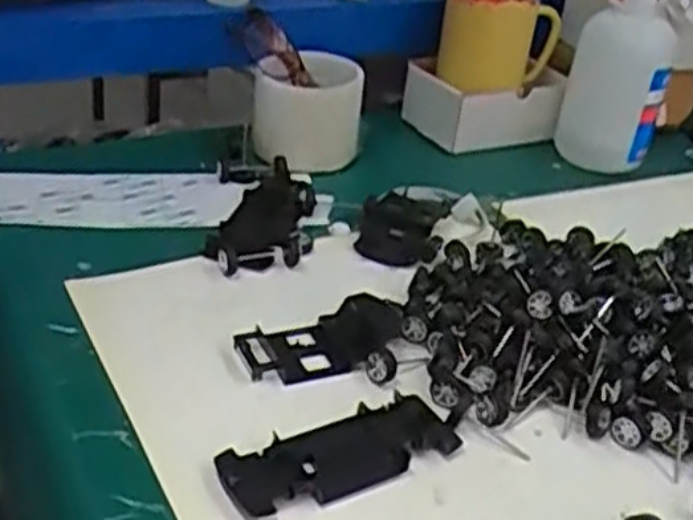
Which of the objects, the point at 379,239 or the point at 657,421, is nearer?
the point at 657,421

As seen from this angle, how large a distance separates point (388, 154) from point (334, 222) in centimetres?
16.3

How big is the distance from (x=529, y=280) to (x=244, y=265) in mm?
186

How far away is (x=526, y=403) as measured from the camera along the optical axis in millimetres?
527

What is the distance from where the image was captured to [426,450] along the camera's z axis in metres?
0.487

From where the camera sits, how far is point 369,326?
0.563 m

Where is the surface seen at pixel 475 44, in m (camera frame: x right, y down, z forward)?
(0.111, -0.186, 0.813)

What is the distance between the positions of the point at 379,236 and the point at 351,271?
39 mm

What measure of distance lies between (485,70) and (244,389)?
43.2cm

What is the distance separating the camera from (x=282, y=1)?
774 millimetres

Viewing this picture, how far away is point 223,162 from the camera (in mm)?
721

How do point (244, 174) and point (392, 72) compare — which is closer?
point (244, 174)

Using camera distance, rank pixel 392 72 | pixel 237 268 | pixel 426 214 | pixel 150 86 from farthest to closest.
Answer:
pixel 150 86
pixel 392 72
pixel 426 214
pixel 237 268

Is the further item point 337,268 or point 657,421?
point 337,268

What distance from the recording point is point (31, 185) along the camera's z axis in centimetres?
70.9

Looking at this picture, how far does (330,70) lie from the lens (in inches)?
29.85

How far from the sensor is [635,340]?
0.541m

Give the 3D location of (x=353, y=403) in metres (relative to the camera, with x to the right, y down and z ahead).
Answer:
(0.004, 0.078, 0.506)

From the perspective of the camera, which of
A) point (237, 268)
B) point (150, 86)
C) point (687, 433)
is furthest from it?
point (150, 86)

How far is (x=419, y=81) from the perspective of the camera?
0.828 m

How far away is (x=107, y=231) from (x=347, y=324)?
205 millimetres

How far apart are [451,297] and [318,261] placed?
0.335 ft

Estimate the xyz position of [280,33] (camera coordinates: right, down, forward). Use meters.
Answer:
(-0.054, -0.184, 0.761)
